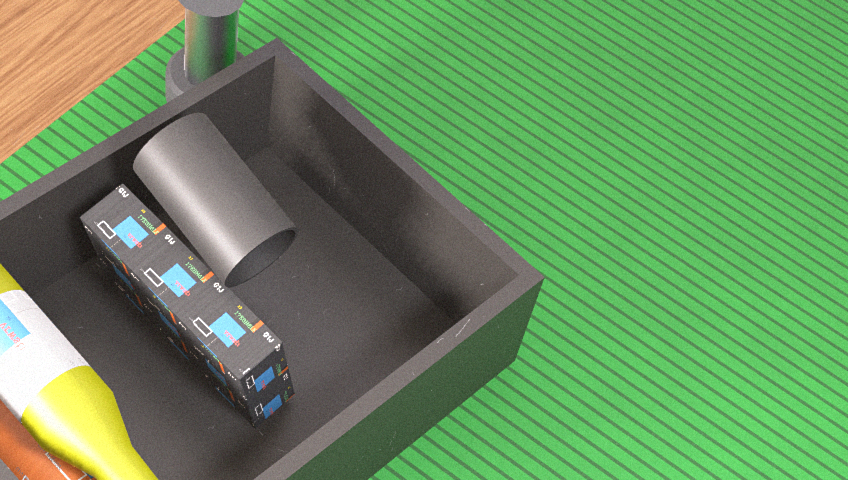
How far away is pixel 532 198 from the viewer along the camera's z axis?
1.35 meters

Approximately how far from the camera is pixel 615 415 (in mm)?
1237

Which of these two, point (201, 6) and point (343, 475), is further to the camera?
point (201, 6)

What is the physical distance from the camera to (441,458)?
46.97 inches

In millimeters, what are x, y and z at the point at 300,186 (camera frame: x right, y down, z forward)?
(-105, -45, 1322)

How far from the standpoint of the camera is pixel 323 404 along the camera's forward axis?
1.20m

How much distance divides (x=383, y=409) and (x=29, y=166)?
40.9 centimetres

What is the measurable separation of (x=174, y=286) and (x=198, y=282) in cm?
1.7

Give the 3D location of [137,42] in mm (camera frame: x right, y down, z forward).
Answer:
(-421, -290, 2298)

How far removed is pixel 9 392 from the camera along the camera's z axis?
3.459 ft

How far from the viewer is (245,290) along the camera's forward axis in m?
1.25

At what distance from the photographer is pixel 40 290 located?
1.23m

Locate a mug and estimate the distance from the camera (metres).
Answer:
(215,199), 1.101 metres

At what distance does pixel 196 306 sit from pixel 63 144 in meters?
0.27

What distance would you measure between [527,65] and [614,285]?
24.8 centimetres

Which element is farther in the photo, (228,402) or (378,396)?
(228,402)

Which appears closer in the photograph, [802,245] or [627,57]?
[802,245]

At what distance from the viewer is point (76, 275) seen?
4.067ft
